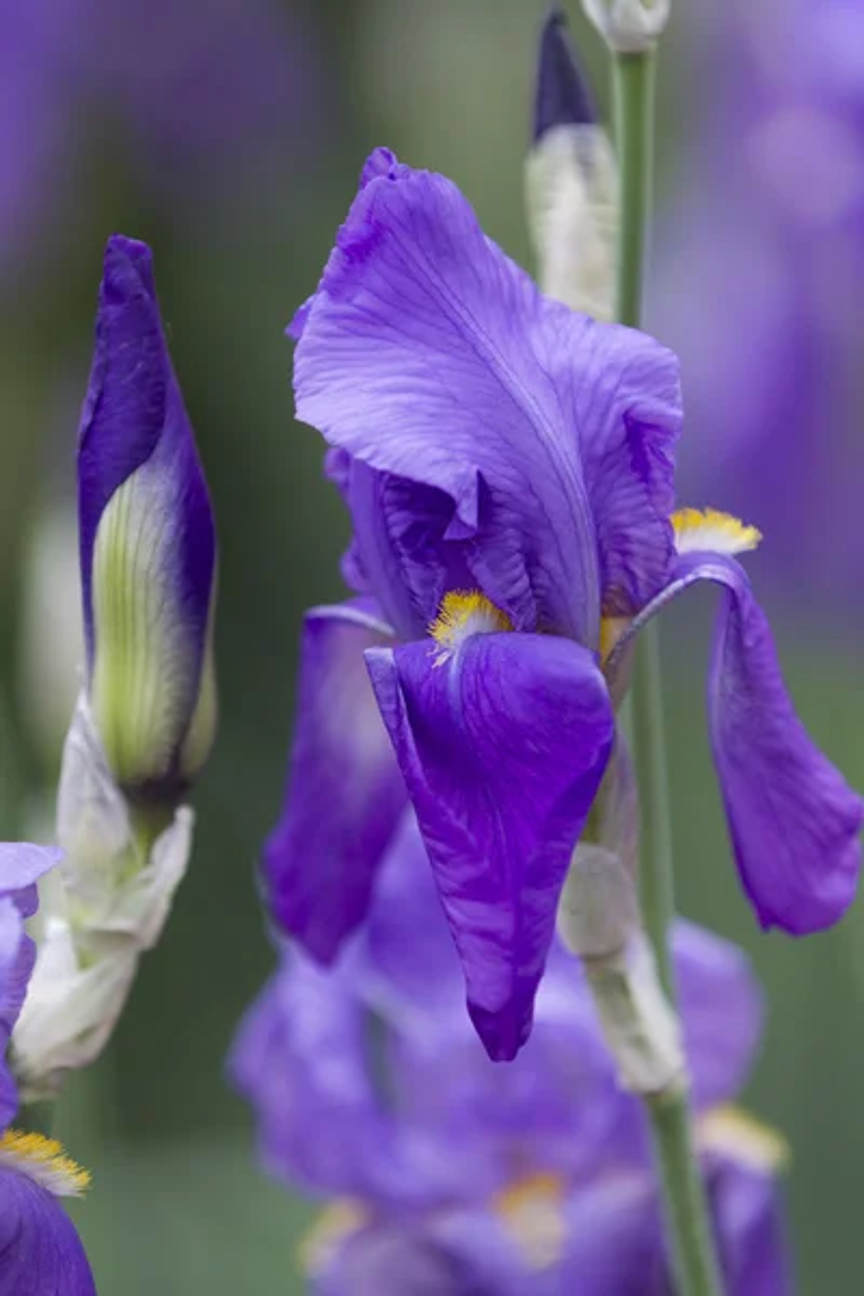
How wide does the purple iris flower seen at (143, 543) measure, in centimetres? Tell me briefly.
1.5 centimetres
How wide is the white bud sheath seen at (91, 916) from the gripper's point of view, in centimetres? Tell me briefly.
About 1.4 centimetres.
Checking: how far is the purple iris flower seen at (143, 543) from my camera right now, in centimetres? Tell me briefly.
36.7 centimetres.
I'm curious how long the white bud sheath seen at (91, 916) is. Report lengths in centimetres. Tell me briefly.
About 4.6 centimetres, I think.
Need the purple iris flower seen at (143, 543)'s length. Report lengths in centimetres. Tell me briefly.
Maybe 6.3 centimetres.
